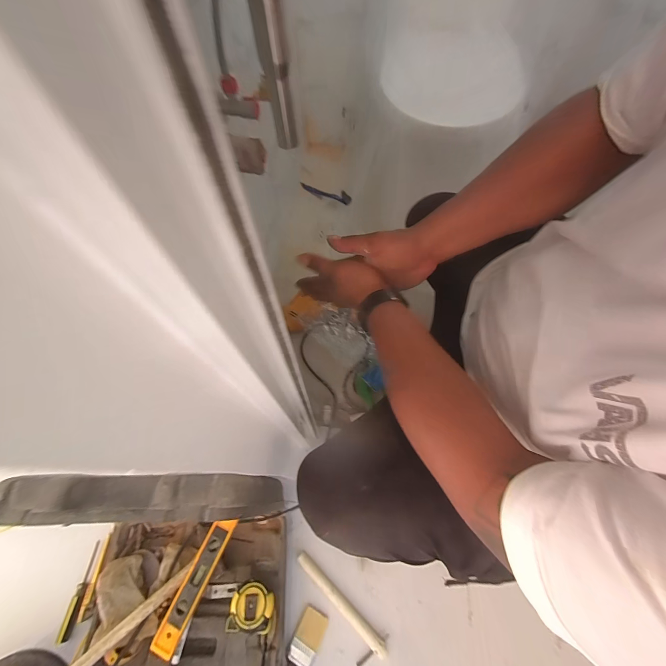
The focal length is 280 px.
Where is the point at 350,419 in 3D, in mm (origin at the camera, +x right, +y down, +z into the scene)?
(44, 214, 698)

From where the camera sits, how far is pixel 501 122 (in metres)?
0.631

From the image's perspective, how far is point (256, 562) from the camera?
57.1cm

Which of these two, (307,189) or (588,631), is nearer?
(588,631)

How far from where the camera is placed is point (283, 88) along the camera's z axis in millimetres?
345

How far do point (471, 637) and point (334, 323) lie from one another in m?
0.741

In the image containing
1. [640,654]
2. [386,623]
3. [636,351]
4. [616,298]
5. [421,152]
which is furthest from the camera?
[421,152]

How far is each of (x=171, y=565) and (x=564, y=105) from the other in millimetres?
910

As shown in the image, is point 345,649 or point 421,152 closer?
point 345,649

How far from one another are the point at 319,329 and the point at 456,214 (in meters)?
0.537

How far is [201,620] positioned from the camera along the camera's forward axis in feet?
1.683

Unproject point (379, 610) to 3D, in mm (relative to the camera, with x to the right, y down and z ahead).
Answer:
(91, 541, 550)

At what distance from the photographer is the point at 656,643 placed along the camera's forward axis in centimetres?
11.6

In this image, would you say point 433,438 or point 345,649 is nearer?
point 433,438

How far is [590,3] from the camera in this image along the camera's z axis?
842mm

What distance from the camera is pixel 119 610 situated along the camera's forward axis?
509mm

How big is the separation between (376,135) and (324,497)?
0.782 metres

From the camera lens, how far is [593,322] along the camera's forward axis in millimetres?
229

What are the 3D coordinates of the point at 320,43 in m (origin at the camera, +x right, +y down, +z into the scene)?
(-0.042, -0.963, 0.939)

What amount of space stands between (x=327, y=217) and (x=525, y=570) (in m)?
1.093

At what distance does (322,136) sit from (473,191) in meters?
1.206

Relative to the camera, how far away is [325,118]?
3.911 ft

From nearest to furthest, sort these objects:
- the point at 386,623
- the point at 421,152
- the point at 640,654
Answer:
the point at 640,654 → the point at 386,623 → the point at 421,152
